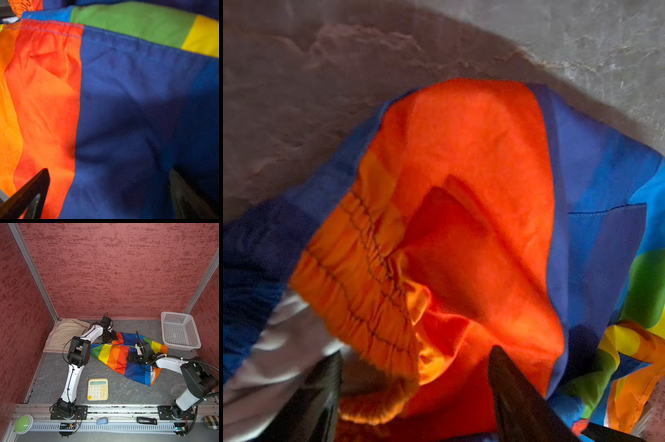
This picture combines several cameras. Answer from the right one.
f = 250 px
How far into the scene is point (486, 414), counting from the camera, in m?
Roughly 0.112 metres
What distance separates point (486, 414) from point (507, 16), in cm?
Roughly 16.0 centimetres
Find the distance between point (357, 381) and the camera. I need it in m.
Roughly 0.094 metres
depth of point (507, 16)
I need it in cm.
Roughly 10.8 centimetres
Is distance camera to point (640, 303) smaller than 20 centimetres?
No
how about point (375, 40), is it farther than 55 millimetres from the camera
Yes
